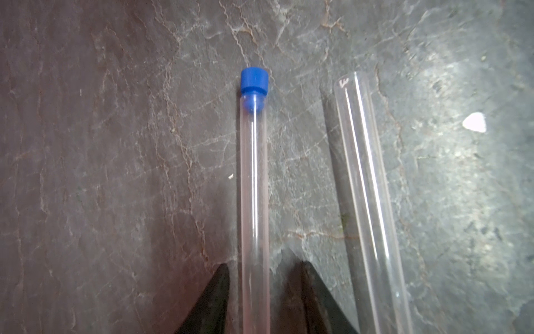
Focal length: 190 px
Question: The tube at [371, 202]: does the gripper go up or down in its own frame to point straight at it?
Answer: up

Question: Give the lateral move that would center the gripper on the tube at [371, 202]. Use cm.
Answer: 5.2 cm right

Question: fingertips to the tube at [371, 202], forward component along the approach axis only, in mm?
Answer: 12 mm

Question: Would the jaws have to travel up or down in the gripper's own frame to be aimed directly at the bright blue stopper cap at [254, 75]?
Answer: up

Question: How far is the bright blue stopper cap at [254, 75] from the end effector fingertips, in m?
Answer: 0.096 m

